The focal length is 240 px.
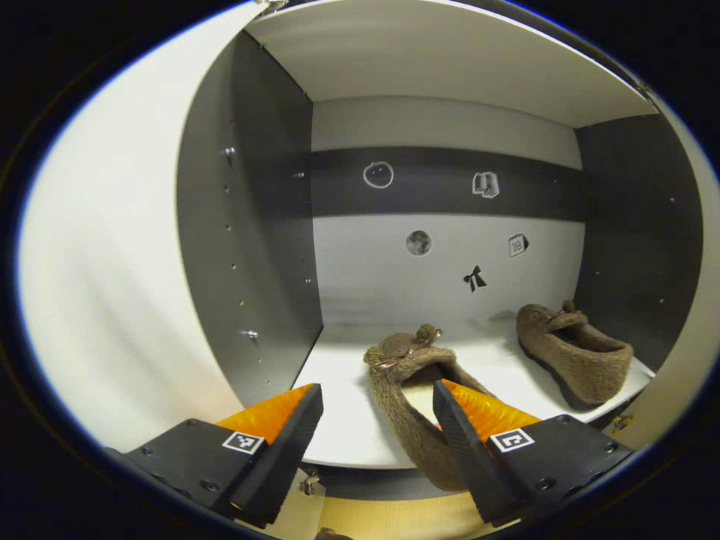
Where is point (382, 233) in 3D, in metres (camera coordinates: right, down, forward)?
(0.032, -0.061, 0.351)

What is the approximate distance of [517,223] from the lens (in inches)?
12.44

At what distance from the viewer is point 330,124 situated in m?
0.307

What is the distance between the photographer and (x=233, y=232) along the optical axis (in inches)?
6.01

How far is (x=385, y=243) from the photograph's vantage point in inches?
13.98

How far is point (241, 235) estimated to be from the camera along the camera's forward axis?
0.539 ft

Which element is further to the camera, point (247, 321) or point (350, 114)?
point (350, 114)

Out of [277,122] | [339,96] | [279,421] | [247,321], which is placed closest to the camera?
[279,421]

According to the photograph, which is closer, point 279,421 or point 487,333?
point 279,421

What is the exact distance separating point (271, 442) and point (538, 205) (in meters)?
0.448

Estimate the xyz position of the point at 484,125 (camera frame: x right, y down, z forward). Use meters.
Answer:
(0.190, -0.259, 0.273)

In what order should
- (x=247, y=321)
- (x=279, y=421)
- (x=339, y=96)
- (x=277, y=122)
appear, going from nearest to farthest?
(x=279, y=421) → (x=247, y=321) → (x=277, y=122) → (x=339, y=96)

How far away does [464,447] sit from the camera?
0.216 ft

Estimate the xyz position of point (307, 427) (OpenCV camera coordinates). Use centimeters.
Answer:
(-2.9, 9.3, 9.9)

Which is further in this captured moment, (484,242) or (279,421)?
(484,242)

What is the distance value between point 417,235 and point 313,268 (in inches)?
6.57

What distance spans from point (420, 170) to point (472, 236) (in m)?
0.137

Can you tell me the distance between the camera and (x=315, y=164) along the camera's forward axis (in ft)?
1.084

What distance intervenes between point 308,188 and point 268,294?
0.670 feet

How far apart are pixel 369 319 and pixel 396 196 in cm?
23.0

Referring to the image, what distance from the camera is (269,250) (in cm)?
21.4

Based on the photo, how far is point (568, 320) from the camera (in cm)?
18.7

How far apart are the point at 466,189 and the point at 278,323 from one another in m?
0.321
